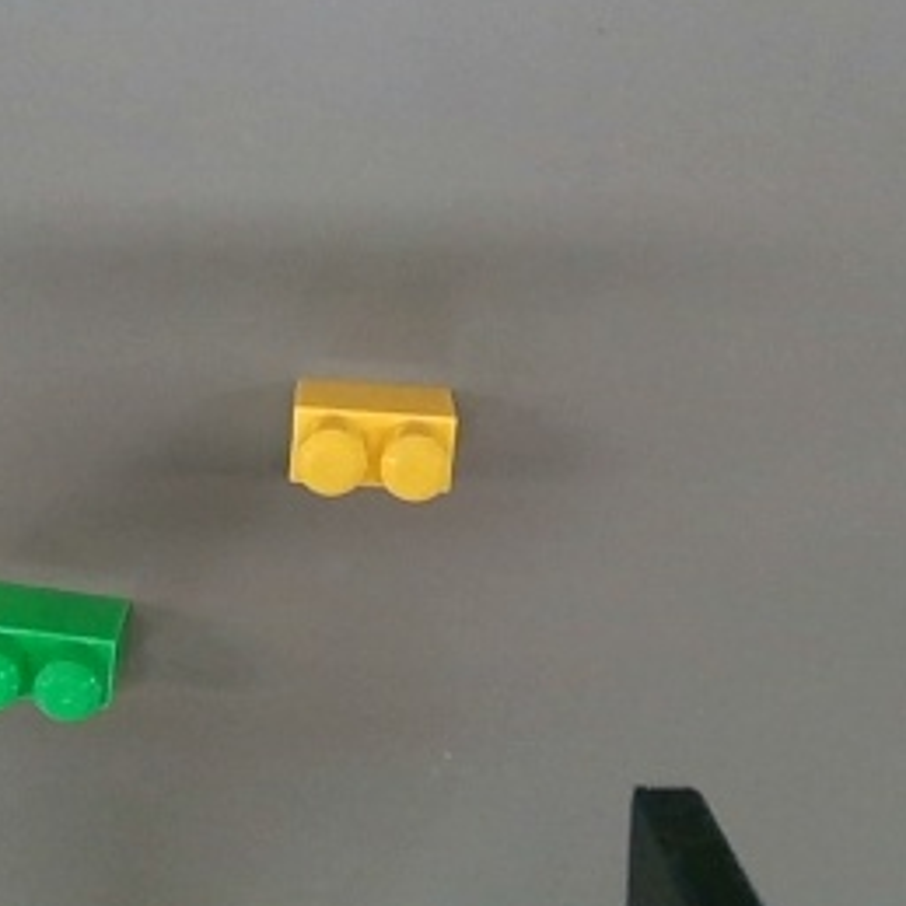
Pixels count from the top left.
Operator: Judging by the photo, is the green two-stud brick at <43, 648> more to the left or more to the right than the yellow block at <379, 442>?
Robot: left
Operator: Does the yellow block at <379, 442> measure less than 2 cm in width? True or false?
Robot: false
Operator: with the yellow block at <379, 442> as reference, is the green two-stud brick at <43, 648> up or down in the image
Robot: down
